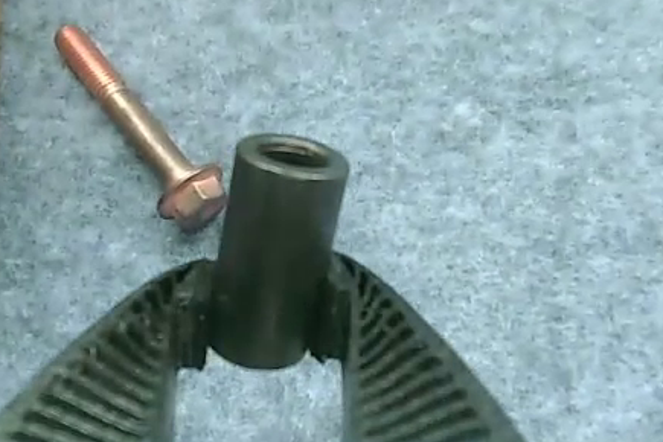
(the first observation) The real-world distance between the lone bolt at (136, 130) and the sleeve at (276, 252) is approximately 10cm.
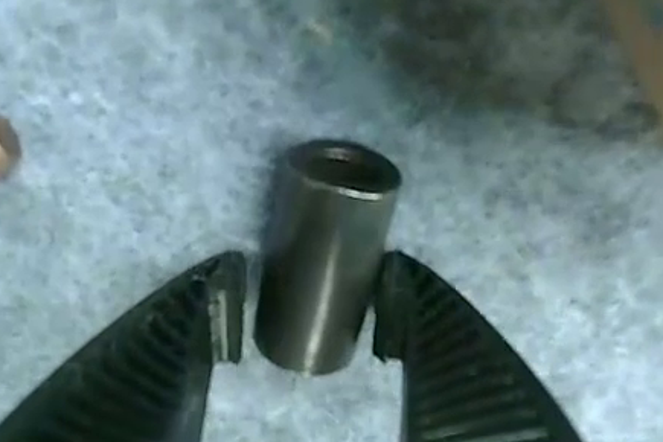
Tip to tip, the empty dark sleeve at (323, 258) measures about 4cm.
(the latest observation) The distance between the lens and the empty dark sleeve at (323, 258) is 10cm.
